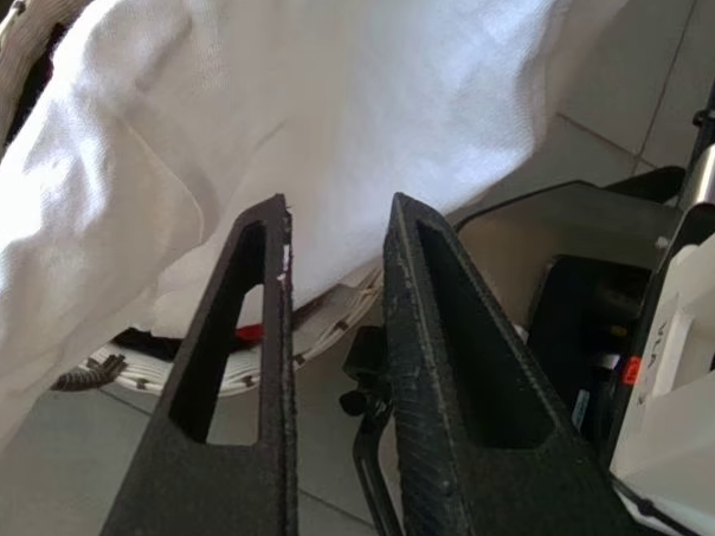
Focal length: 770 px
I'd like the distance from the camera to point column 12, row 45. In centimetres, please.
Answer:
The camera is 58.1 centimetres from point column 12, row 45.
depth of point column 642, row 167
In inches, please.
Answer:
Point column 642, row 167 sits about 43.6 inches away.
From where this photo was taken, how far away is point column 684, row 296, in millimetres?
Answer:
The depth is 532 millimetres.
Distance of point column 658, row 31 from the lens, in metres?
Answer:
It's 1.155 metres away.
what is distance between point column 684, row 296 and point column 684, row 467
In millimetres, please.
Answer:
Around 138 millimetres, point to point.
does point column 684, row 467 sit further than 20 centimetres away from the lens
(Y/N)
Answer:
Y
